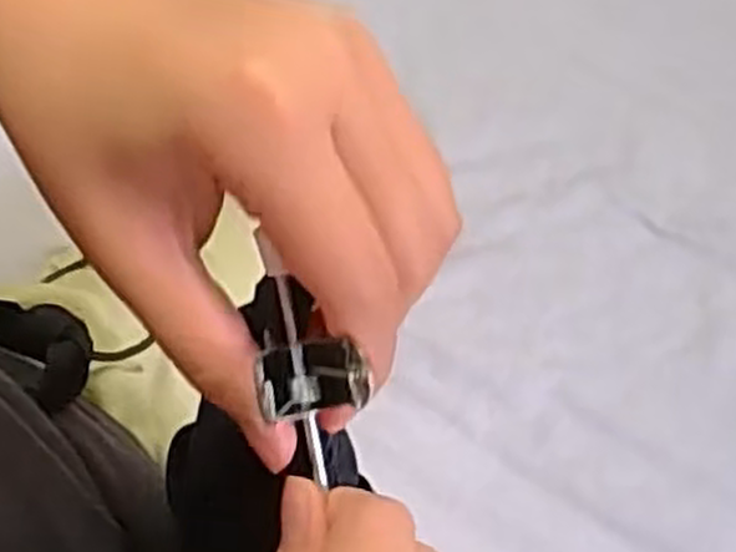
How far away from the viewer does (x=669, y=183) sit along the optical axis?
94.6 cm

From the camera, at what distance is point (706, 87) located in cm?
98.5

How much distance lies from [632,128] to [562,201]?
103 mm

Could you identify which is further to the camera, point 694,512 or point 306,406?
point 694,512

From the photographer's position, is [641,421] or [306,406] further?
[641,421]

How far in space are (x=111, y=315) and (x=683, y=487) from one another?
51.2cm

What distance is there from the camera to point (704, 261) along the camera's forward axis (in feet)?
3.020

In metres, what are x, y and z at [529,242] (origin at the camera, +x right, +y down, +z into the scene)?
(0.145, -0.028, 0.903)

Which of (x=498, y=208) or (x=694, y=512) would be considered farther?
(x=498, y=208)

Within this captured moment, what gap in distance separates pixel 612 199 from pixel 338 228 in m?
0.775

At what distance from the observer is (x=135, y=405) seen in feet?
1.661

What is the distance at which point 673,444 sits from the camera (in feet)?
2.732

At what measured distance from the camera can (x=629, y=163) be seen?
0.944 m

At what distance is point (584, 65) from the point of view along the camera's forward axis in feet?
3.183

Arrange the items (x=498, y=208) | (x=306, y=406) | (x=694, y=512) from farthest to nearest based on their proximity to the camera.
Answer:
(x=498, y=208)
(x=694, y=512)
(x=306, y=406)

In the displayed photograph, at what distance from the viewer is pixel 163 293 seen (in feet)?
0.684

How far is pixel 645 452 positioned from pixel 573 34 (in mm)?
409

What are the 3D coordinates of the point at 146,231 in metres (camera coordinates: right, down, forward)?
(-0.046, -0.009, 0.207)

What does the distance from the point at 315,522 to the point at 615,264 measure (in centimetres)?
73.7

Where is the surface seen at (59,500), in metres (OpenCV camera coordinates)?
(-0.107, 0.077, 0.333)

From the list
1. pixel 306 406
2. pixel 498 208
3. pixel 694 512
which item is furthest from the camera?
pixel 498 208

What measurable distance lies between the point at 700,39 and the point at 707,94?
2.32 inches

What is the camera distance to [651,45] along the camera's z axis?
3.257 feet
